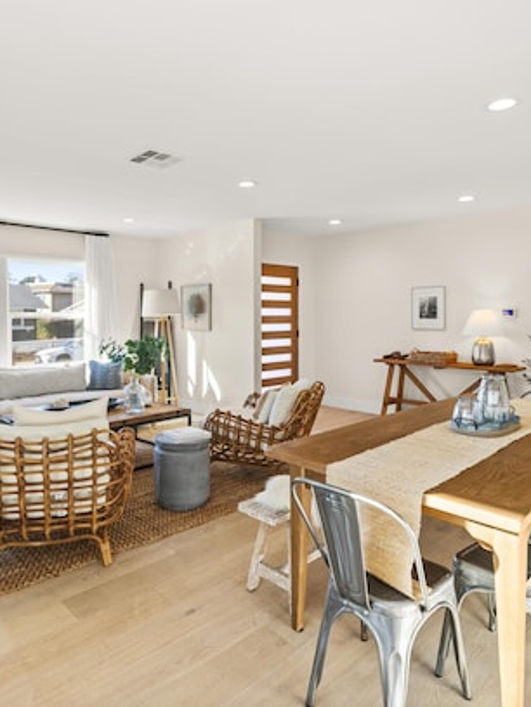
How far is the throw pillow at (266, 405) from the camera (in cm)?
411.3
